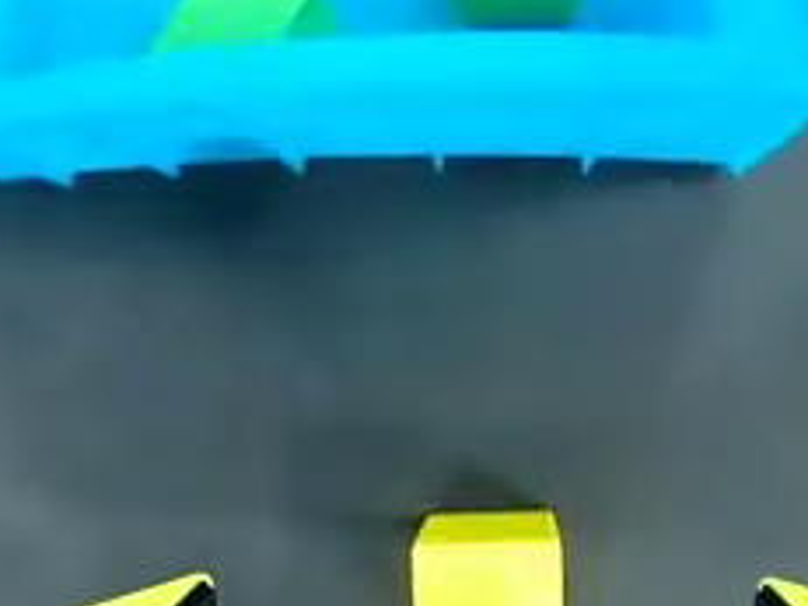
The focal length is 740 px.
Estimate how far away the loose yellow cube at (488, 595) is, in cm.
14.9
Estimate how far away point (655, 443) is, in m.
0.172
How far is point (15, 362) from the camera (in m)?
0.180
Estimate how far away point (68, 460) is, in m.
0.177
